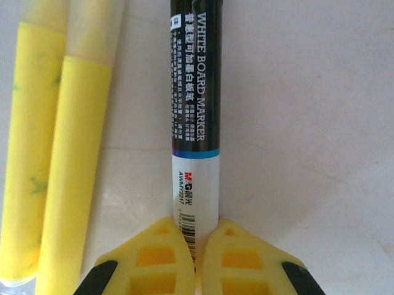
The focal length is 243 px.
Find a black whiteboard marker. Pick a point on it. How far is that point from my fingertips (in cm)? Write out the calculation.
Where the fingertips would meet: pixel (199, 234), depth ≈ 9.4 cm
Black whiteboard marker: pixel (196, 92), depth ≈ 7.1 cm
Ahead = object depth - fingertip depth = 7.1 - 9.4 = -2.3 cm
Right of the fingertips ≈ -0.1 cm
Down from the fingertips ≈ -5.0 cm
Total distance = sqrt(ahead^2 + right^2 + down^2) = sqrt((-2.3)^2 + (-0.1)^2 + (-5.0)^2) = 5.5 cm
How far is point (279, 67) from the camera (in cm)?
8.1
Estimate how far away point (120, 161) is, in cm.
9.3
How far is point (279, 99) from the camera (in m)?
0.083
